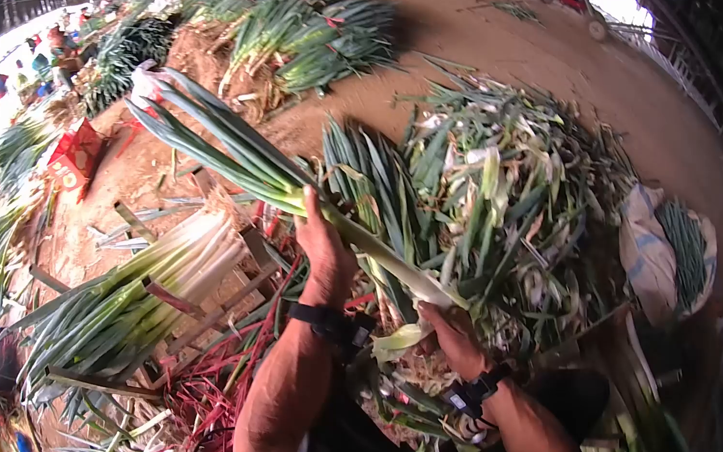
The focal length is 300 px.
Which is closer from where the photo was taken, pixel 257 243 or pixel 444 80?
pixel 257 243

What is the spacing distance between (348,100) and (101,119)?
6.451ft

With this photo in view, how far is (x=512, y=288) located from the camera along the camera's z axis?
0.858m

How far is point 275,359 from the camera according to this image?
12.24 inches

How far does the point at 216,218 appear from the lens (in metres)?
0.731

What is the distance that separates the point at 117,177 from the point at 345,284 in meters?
1.595

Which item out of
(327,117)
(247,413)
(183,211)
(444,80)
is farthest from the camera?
(444,80)

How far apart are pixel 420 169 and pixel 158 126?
2.857 ft

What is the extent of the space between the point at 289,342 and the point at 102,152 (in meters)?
1.893

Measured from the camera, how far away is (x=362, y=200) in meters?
0.987

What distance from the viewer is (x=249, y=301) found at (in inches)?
34.63

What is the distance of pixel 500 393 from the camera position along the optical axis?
1.053ft

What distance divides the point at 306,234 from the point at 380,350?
0.736ft

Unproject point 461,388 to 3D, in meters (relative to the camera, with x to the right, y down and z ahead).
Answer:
(0.148, 0.233, 0.364)

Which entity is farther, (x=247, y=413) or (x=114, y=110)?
(x=114, y=110)

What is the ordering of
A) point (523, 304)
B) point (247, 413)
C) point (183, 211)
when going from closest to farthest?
point (247, 413) < point (523, 304) < point (183, 211)

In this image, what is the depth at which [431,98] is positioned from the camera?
4.658 ft

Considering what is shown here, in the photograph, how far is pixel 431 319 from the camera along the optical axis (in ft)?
1.335

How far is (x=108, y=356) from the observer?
18.05 inches

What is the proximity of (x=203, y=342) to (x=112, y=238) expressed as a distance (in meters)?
0.730

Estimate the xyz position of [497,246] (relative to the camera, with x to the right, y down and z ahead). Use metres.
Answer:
(0.428, 0.066, 0.862)

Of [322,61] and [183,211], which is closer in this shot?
[183,211]

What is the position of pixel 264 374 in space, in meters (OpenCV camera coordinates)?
(-0.107, 0.171, 0.297)
